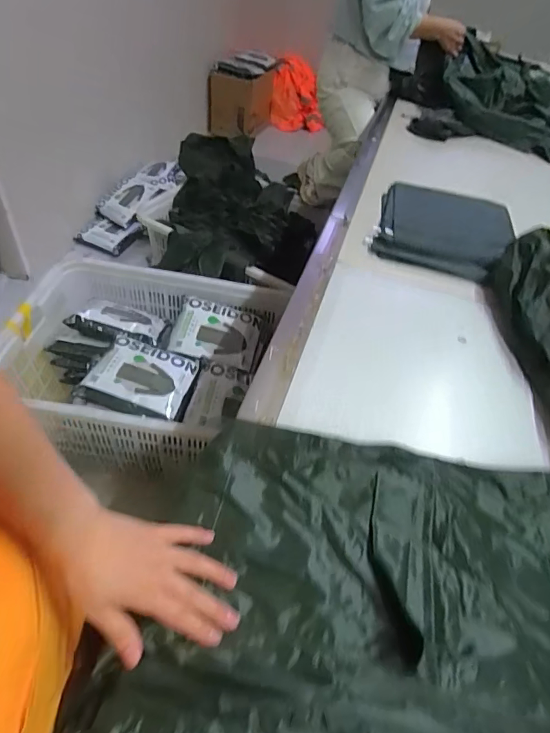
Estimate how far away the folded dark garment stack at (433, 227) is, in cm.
93.7
